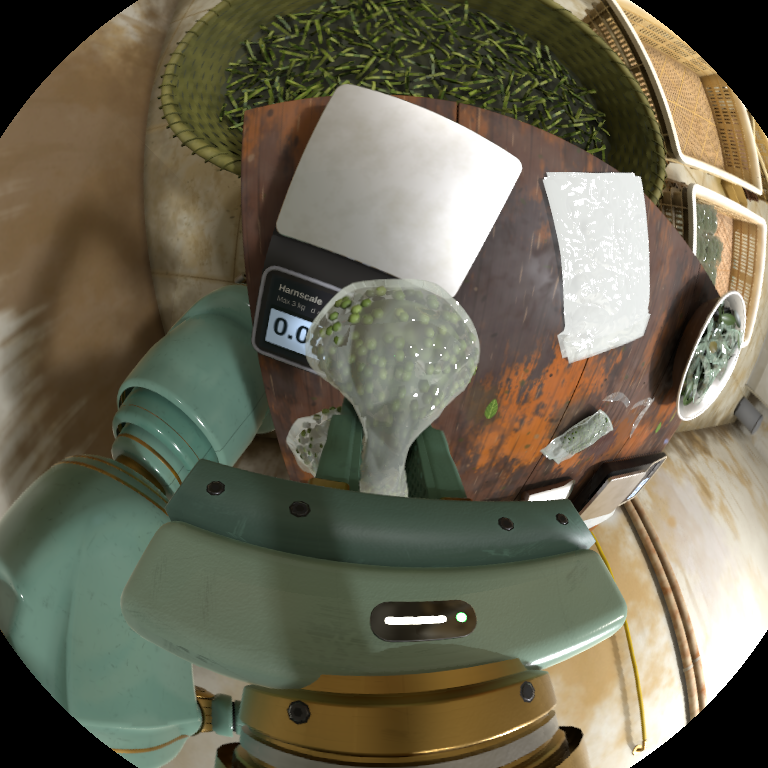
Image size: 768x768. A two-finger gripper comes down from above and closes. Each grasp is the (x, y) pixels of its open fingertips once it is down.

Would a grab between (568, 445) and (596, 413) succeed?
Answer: No

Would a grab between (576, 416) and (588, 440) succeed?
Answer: Yes

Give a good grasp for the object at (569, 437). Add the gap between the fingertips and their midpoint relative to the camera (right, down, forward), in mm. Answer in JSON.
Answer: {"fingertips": [[571, 422], [609, 415]], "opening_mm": 88, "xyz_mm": [348, 59, 367]}

